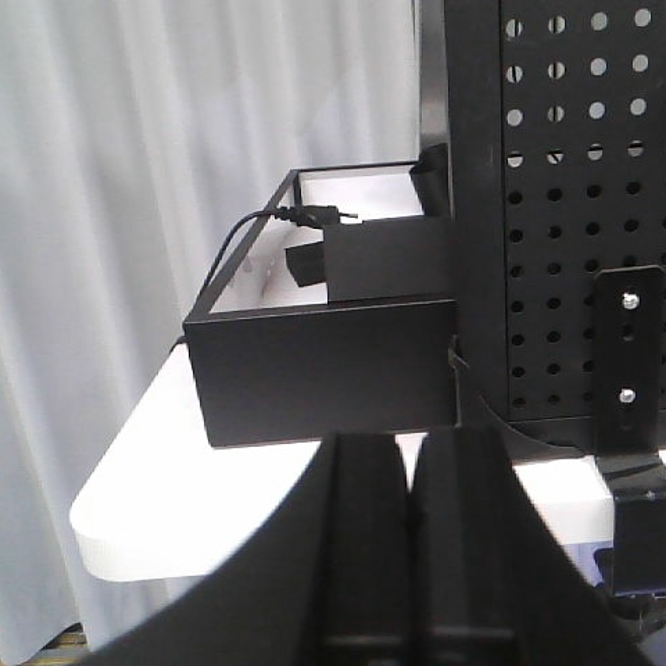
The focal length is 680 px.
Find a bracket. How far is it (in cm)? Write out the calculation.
Pixel: (650, 505)
Endpoints: (622, 269), (648, 593)
Apparent size = √((648 - 622)² + (593 - 269)²) = 325 px
True size ≈ 14.6 cm
Depth = focal length · true size / apparent size = 680 · 14.6 / 325 = 30.5 cm
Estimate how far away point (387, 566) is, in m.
0.078
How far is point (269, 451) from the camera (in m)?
0.346
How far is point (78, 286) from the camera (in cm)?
103.9
